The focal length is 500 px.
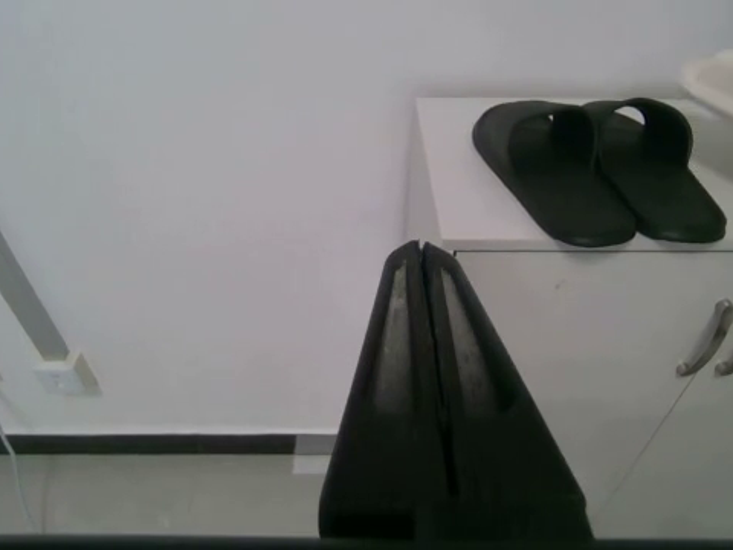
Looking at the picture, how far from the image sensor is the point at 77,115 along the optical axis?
601mm

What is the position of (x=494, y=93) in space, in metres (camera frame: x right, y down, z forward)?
(0.152, -0.218, 0.592)

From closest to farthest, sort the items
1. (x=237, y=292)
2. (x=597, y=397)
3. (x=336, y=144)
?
(x=597, y=397), (x=336, y=144), (x=237, y=292)

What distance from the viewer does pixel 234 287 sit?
759 millimetres

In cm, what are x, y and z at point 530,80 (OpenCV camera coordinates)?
(19.4, -23.1, 58.3)

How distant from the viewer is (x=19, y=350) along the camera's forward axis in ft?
2.749

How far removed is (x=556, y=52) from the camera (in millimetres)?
565

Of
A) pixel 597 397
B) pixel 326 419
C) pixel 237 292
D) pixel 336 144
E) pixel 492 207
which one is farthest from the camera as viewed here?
pixel 326 419

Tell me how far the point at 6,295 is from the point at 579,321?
2.599 ft

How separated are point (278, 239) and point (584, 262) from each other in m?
0.444

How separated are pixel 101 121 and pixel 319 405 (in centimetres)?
59.9

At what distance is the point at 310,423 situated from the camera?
0.986m

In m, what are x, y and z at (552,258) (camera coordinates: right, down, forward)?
(0.140, -0.012, 0.372)

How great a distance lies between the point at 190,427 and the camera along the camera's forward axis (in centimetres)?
98.0

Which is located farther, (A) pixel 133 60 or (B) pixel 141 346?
(B) pixel 141 346

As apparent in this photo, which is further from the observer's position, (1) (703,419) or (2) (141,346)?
(2) (141,346)

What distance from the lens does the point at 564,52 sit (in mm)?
565

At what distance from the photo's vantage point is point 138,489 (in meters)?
0.977

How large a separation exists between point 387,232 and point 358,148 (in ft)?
0.424

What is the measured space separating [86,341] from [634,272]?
0.816 metres

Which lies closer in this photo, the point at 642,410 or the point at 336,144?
the point at 642,410

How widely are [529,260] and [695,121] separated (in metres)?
0.317

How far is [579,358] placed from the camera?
44.8 centimetres
